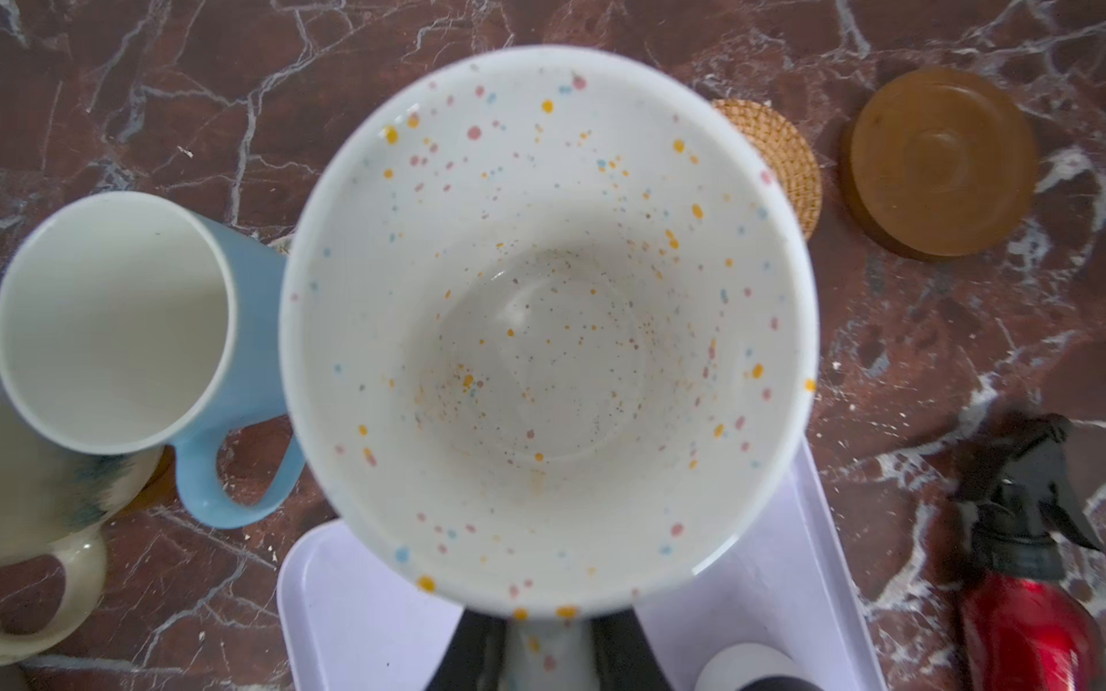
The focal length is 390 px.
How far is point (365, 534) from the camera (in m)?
0.061
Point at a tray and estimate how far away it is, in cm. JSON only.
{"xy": [366, 629], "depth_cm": 22.5}
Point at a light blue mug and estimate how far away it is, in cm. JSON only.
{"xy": [140, 293], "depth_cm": 16.2}
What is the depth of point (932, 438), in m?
0.230
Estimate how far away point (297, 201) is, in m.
0.248
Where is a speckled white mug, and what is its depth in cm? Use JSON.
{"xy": [550, 315], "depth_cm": 14.2}
